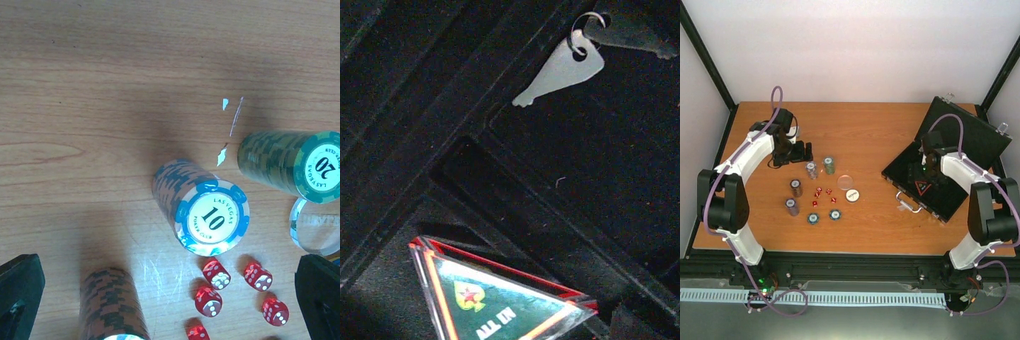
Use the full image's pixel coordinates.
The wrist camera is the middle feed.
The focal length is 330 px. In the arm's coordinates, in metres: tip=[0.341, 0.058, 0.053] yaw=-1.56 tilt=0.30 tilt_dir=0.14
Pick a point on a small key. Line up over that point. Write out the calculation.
Small key: at (561, 71)
Spot straight below the gripper: (468, 280)
Offset right in the picture ~ 0.034 m
Offset up in the picture ~ 0.077 m
Picture right, in the arm's axes = (cos(yaw), sin(yaw)) = (cos(-1.56), sin(-1.56)) = (0.011, -1.000)
Picture up, in the arm's axes = (-sin(yaw), cos(yaw)) = (1.000, 0.011)
Move = offset right * picture right + offset up * picture up = 0.034 * (0.011, -1.000) + 0.077 * (1.000, 0.011) = (0.077, -0.033) m
New position = tip + move = (0.341, 0.058) + (0.077, -0.033) = (0.418, 0.025) m
Distance to move = sqrt(0.077**2 + (-0.033)**2) = 0.084 m
Lined up already (within 0.02 m)? 0.084 >= 0.02, so no
